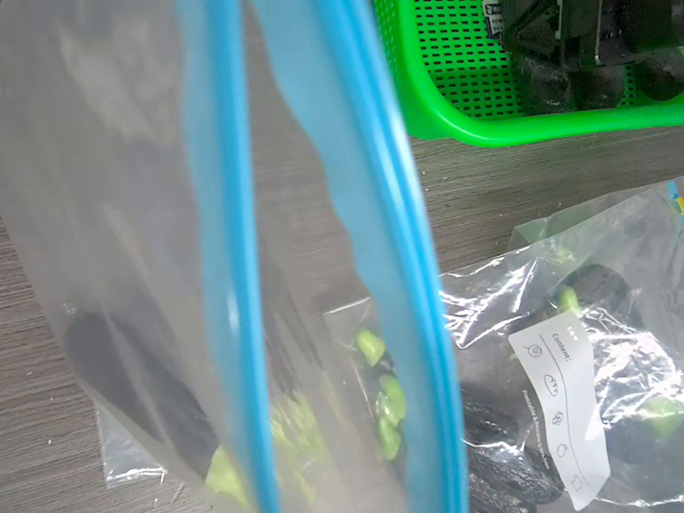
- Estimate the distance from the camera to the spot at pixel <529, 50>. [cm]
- Around 40.6cm.
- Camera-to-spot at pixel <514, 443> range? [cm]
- Around 33.9cm.
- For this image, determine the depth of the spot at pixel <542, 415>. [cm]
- Around 33.3cm.
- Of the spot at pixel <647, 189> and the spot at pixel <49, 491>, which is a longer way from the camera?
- The spot at pixel <647, 189>.
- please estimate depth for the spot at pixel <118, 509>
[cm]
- Around 29.5cm.
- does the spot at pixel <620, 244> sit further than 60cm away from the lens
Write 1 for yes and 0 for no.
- 0
